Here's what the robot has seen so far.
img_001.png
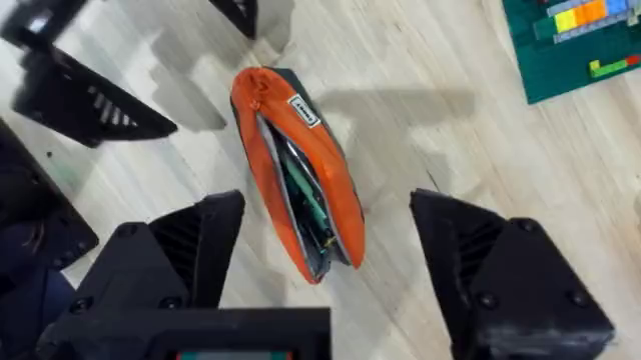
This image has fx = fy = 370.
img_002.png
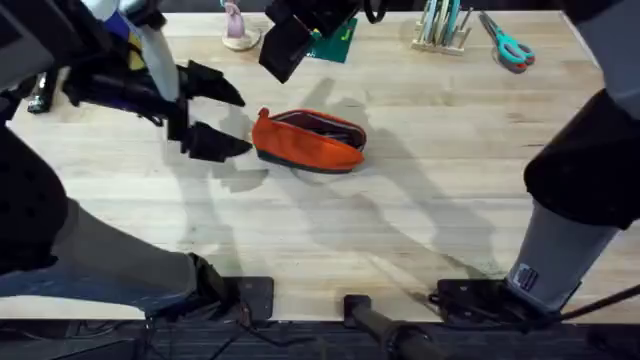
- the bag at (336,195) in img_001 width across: 0.091 metres
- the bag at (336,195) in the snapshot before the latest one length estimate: 0.223 metres
